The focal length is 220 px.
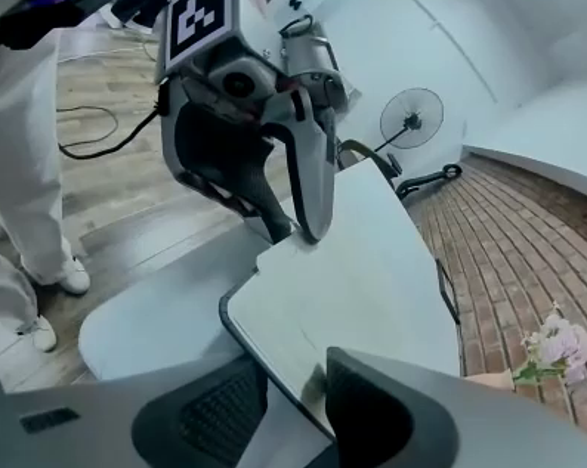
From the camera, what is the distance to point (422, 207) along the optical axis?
1.877 meters

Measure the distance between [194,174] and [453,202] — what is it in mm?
1849

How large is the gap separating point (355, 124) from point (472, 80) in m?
1.662

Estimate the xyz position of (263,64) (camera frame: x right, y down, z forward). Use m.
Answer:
(-0.016, -0.088, 0.101)

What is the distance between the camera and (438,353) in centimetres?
37.0

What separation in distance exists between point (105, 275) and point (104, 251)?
9.1 centimetres

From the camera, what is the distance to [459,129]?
2.336 m

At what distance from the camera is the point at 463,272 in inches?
31.44

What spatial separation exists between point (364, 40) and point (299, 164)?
3.587 m

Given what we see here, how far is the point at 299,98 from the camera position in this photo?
12.3 centimetres

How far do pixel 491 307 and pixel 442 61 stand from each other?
3.164m

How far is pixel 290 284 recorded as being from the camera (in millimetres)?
129

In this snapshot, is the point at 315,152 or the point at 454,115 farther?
the point at 454,115

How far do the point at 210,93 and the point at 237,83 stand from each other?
0.018 m

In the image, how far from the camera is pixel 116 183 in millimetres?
806

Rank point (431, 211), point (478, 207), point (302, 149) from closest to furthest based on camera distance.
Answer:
point (302, 149), point (478, 207), point (431, 211)

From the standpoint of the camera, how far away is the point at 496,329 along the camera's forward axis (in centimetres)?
47.9

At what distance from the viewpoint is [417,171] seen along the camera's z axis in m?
2.742

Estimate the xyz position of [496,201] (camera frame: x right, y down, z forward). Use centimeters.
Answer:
(119.1, -20.6, 104.7)

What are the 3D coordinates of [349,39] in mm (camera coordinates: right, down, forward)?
(753, -2699, 2503)

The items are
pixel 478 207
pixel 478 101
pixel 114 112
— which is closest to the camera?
pixel 114 112

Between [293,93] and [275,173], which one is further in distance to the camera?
[275,173]

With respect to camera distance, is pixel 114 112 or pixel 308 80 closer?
pixel 308 80
